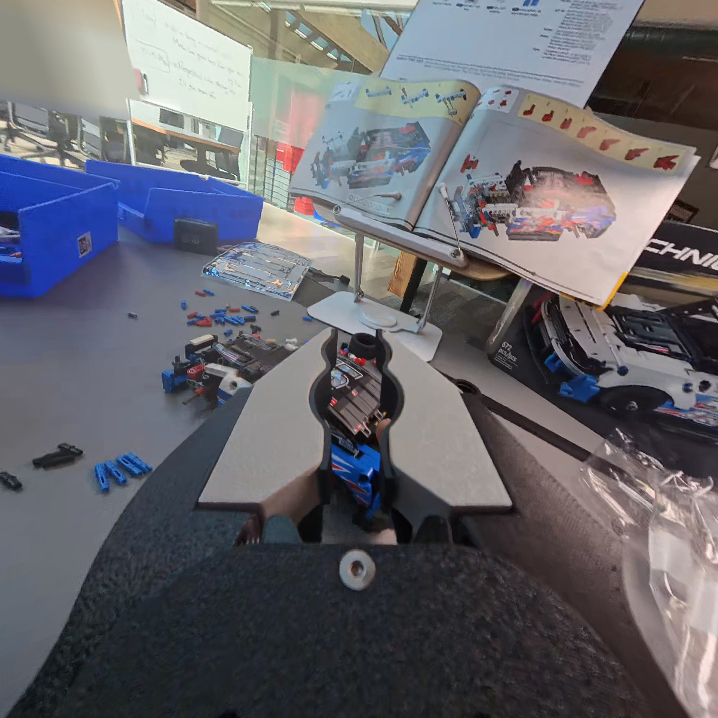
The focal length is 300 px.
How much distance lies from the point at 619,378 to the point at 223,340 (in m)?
0.513

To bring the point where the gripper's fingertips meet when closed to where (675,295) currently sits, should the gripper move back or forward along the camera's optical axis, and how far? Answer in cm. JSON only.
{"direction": "forward", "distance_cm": 18.5}

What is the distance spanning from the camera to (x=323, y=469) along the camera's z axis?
7.1 centimetres

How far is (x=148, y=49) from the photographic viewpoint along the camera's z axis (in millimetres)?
2124

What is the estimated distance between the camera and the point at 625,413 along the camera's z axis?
1.282 ft

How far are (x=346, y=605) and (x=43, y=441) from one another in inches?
11.59

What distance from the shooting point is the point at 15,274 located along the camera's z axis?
1.094 ft

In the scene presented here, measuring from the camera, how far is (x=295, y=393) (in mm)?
93

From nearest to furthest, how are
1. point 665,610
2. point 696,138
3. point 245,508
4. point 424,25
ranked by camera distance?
point 245,508 → point 665,610 → point 424,25 → point 696,138

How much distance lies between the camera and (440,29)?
42.8 centimetres

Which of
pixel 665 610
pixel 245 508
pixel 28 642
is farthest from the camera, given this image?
pixel 665 610

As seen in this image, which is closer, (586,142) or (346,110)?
(586,142)

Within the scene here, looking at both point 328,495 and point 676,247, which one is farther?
point 676,247

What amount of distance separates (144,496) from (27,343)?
0.373 metres

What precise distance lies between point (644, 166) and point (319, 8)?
17.646 feet

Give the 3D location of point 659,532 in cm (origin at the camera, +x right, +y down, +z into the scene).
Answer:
(26.0, 15.0, 26.0)

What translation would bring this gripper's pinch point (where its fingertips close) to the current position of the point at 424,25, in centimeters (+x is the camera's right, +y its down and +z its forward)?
(9.5, -47.0, 28.5)

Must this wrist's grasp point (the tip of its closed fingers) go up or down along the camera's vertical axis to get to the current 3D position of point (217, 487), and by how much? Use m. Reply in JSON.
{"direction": "down", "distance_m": 0.043}

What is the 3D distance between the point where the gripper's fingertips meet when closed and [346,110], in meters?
0.480

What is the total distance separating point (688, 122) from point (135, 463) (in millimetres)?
4490

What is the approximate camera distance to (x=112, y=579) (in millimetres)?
52

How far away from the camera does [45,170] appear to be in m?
0.492

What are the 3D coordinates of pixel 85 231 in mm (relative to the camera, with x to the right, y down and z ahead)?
(-398, -186, 438)

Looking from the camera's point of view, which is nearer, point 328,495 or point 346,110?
point 328,495

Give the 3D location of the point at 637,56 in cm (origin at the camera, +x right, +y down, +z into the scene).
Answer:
(235.6, -255.8, 254.6)

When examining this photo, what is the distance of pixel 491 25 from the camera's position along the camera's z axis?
405mm

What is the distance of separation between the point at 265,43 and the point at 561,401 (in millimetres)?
6445
